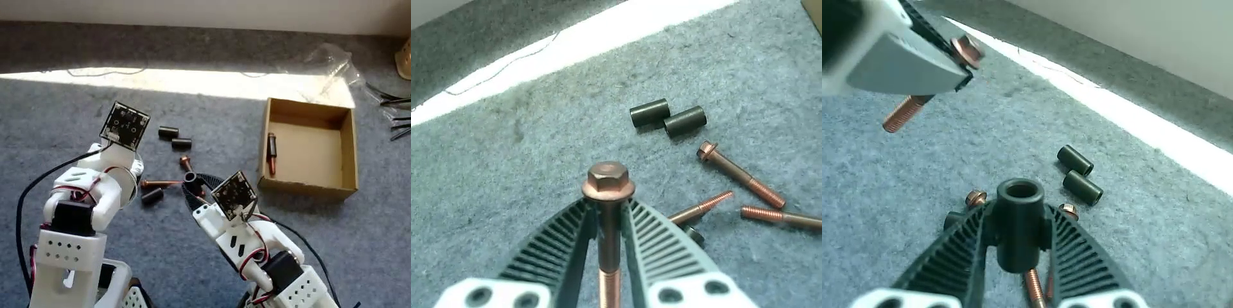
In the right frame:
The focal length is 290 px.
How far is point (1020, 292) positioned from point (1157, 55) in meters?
0.40

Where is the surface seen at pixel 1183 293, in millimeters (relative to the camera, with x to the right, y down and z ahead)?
(110, 103, 215)

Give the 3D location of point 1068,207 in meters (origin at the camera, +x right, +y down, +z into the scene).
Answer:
(0.028, 0.044, 0.241)

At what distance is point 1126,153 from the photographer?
0.31 meters

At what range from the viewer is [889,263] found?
0.700 feet

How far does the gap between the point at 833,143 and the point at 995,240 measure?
0.26 m

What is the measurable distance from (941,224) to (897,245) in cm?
3.5

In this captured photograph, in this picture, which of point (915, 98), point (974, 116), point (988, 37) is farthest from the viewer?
point (988, 37)

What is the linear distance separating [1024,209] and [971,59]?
0.288 feet

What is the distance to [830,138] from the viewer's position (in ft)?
0.96

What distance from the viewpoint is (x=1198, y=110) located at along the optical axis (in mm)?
379

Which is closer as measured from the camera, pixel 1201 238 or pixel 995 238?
pixel 995 238

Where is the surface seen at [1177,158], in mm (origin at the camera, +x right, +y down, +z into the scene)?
(154, 4, 315)

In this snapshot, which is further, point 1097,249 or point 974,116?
point 974,116

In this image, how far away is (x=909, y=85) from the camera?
118 mm

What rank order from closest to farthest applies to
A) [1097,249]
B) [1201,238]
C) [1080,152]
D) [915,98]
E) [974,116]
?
[1097,249] < [915,98] < [1201,238] < [1080,152] < [974,116]

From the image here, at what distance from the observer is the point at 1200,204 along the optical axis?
0.900 feet

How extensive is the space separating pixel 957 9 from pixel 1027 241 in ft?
1.77

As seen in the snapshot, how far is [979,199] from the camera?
0.24 m

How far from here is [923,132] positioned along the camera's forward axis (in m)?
0.31

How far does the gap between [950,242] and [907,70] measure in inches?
2.63

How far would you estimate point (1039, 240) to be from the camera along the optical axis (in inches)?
4.70

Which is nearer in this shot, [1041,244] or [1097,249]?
[1097,249]
